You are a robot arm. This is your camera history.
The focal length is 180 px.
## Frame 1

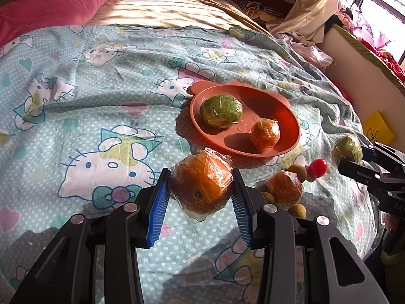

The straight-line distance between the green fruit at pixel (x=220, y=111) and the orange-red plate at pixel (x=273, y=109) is 10.4 centimetres.
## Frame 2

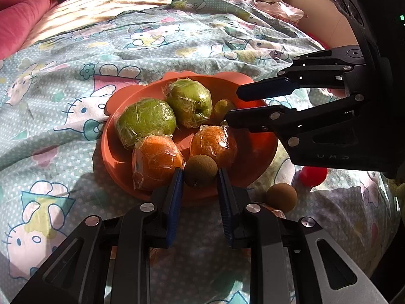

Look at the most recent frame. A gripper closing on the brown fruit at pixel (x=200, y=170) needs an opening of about 2.2 centimetres.
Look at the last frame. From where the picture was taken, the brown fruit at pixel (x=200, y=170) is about 11.4 centimetres away.
